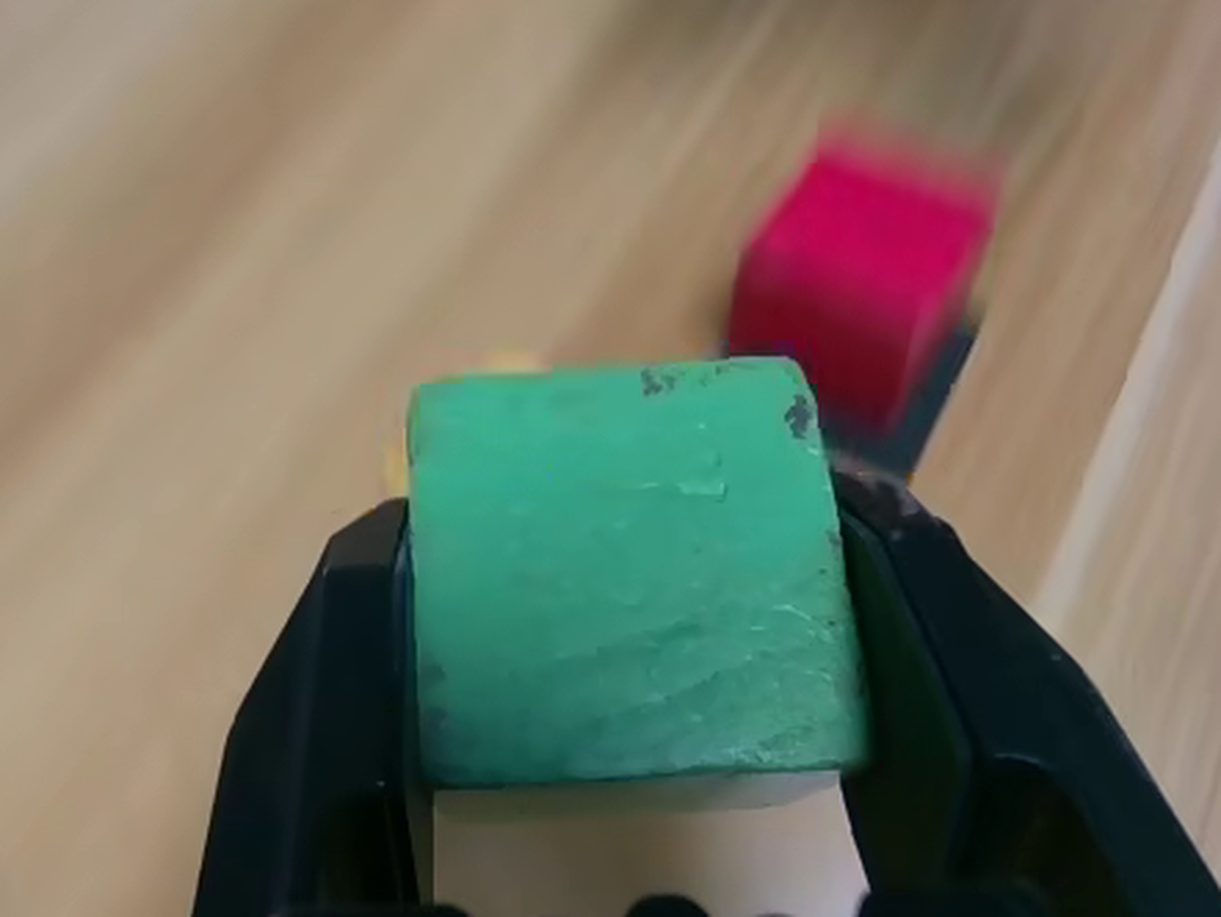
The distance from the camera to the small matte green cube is 10.9 cm.
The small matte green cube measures 4.2 cm across.
